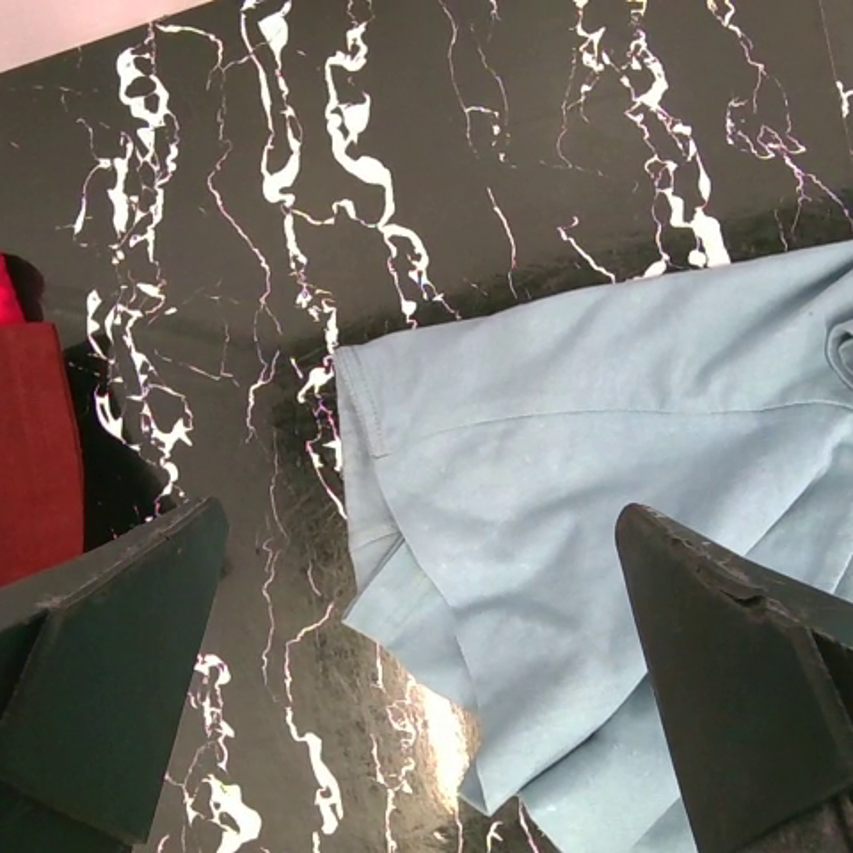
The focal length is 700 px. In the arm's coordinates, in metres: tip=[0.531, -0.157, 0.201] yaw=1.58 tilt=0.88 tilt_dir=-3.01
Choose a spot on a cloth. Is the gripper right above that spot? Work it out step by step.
Cloth: pixel (795, 404)
Going straight down, the gripper lands at: (479, 477)
Offset right in the image ≈ 0.136 m
Offset up in the image ≈ 0.035 m
Image right, in the arm's axes = (cos(yaw), sin(yaw)) = (cos(1.58), sin(1.58)) = (-0.009, 1.000)
Image up, in the arm's axes = (-sin(yaw), cos(yaw)) = (-1.000, -0.009)
Move = offset right × image right + offset up × image up = 0.136 × (-0.009, 1.000) + 0.035 × (-1.000, -0.009) = (-0.036, 0.136) m
New position = tip + move = (0.531, -0.157) + (-0.036, 0.136) = (0.495, -0.021) m
Distance to move = √((-0.036)² + 0.136²) = 0.141 m
Lined up (within 0.02 m)? 0.141 ≥ 0.02, so no
